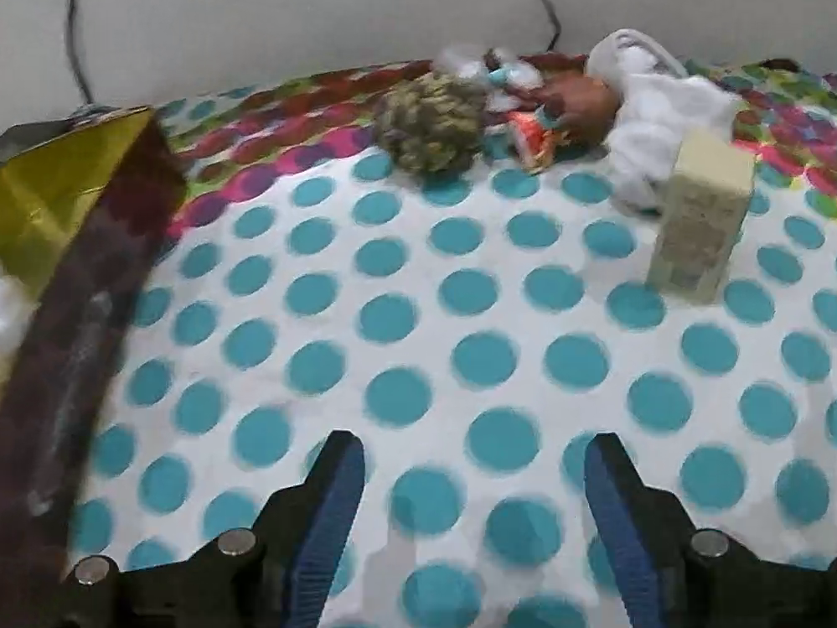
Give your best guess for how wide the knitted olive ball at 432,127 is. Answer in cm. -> About 5.1 cm.
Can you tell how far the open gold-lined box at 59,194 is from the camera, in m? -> About 0.266 m.
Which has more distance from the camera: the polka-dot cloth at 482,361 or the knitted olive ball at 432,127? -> The knitted olive ball.
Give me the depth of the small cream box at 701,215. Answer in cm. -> About 16.1 cm.
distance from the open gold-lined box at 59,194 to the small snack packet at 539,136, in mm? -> About 320 mm.
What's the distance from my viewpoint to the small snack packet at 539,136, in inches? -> About 9.4 in.
